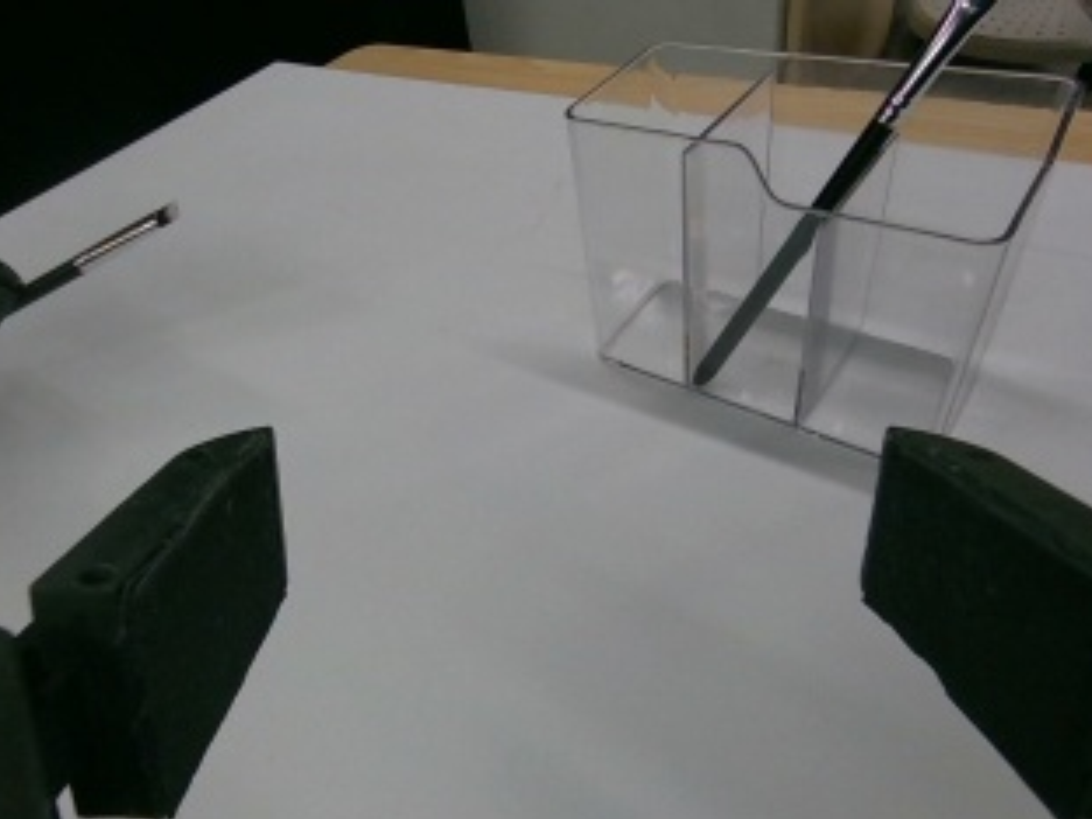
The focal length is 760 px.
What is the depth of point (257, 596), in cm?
8.8
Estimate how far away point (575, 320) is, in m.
0.33
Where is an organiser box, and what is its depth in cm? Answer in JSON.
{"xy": [715, 131], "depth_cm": 22.5}
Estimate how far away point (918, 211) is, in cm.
24.5
